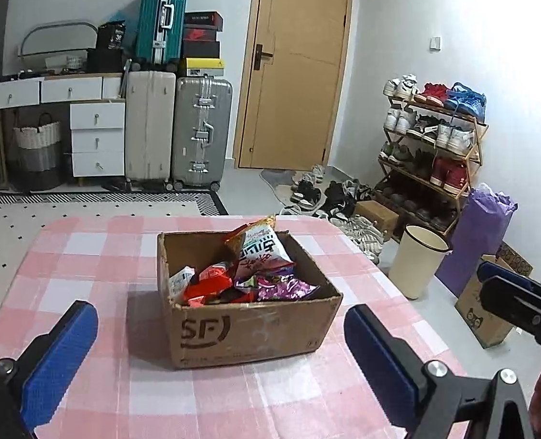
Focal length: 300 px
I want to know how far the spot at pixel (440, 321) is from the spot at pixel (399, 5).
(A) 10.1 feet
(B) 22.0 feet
(A) 10.1 feet
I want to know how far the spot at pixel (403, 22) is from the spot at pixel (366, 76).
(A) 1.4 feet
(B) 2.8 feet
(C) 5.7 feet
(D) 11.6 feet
(B) 2.8 feet
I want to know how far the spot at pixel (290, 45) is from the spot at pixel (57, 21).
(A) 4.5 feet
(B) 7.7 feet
(B) 7.7 feet
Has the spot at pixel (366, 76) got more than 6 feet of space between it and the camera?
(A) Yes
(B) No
(A) Yes
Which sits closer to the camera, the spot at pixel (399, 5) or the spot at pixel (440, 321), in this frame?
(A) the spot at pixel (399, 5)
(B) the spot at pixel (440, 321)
(B) the spot at pixel (440, 321)
